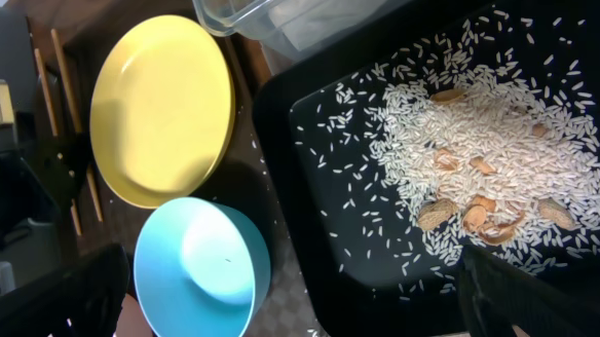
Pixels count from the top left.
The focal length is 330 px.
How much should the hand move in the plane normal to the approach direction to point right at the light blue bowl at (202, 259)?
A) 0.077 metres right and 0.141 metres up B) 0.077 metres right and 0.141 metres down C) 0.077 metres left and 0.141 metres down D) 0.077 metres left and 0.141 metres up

C) 0.077 metres left and 0.141 metres down

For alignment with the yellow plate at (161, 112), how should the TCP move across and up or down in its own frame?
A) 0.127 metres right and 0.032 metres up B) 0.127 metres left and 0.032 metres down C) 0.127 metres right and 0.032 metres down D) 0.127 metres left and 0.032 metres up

B) 0.127 metres left and 0.032 metres down

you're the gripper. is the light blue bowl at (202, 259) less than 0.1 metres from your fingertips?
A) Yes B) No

B) No

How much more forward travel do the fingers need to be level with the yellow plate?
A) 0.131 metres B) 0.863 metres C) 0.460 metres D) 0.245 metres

D) 0.245 metres

